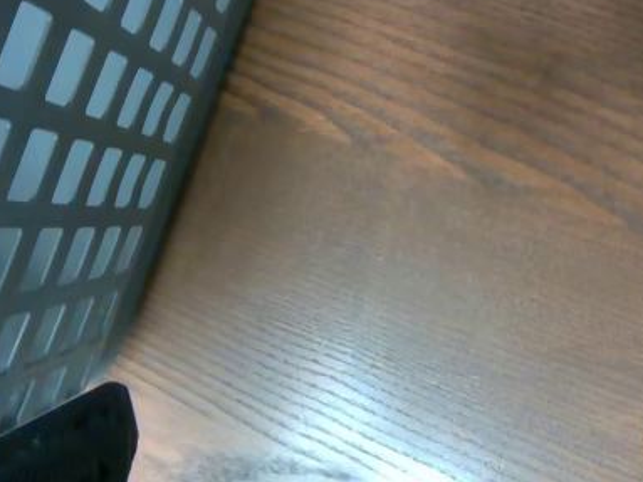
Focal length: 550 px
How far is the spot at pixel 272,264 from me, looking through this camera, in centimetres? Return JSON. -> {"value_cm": 33.2}
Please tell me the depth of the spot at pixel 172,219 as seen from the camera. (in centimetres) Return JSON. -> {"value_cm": 34.9}
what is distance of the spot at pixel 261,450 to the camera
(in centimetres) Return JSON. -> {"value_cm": 33.4}
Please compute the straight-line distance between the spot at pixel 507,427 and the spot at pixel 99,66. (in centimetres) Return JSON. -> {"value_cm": 26.6}
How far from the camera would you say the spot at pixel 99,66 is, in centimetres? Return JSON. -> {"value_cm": 21.6}
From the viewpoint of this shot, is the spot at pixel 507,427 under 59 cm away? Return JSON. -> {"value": true}
